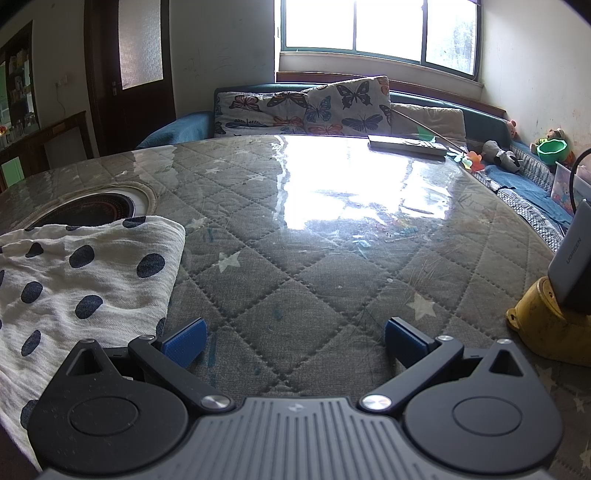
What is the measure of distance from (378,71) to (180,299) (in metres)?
2.750

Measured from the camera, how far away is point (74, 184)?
404 millimetres

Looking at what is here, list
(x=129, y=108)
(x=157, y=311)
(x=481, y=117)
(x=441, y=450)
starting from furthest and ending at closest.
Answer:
(x=129, y=108) → (x=481, y=117) → (x=157, y=311) → (x=441, y=450)

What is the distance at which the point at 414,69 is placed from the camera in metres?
2.055

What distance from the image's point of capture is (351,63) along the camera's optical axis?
2.054 metres

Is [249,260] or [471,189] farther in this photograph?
[471,189]

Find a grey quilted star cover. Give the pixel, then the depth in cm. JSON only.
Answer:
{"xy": [314, 266], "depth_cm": 21.5}

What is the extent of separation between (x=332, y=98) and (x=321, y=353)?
1.710 metres

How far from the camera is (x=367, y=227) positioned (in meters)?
0.260

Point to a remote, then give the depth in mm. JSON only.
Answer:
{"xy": [406, 146], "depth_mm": 471}

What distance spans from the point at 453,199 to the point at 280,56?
2.445 meters

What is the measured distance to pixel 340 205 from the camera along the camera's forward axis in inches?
11.61

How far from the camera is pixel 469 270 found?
0.208m

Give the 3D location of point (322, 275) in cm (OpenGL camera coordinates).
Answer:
(1.9, -1.6, -20.6)

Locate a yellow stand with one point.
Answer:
(547, 325)

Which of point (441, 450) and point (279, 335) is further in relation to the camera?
point (279, 335)

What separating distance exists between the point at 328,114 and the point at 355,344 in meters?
1.670

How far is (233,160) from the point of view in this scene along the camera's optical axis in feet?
1.390

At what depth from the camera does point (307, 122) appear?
1561mm

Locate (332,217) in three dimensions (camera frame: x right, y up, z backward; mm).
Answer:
(36, 38, -275)
